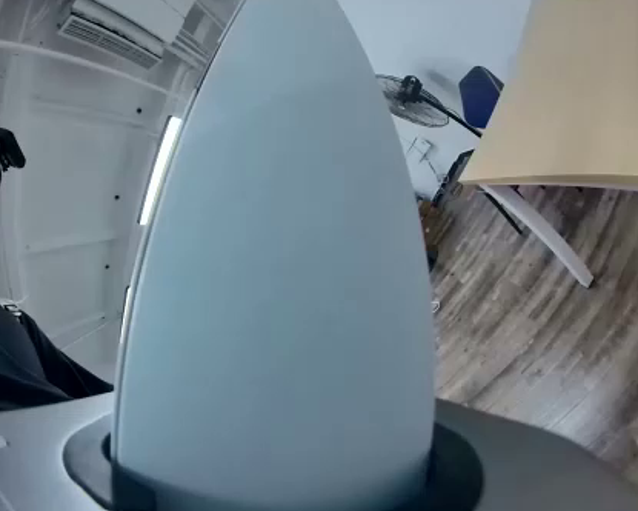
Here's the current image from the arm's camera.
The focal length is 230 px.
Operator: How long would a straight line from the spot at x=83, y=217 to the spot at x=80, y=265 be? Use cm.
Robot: 71.4cm
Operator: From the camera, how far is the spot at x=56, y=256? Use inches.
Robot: 67.3in
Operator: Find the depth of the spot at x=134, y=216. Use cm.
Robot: 272.9cm
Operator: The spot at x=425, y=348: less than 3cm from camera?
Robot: Nope
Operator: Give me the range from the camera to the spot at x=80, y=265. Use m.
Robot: 2.126m
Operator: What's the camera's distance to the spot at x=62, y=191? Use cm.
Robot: 156.2cm
